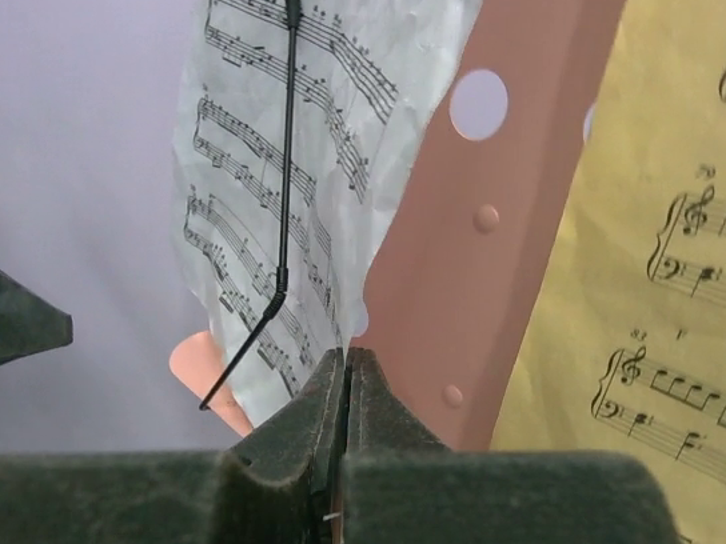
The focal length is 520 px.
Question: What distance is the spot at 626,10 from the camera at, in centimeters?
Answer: about 12.4 centimeters

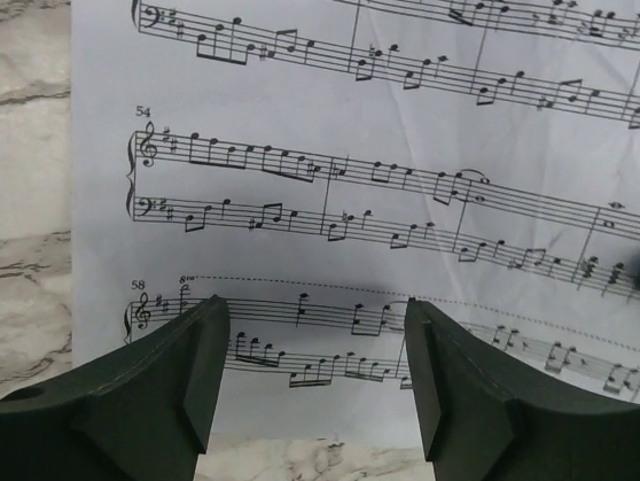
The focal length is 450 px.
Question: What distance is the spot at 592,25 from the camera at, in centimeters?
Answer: about 15.4 centimeters

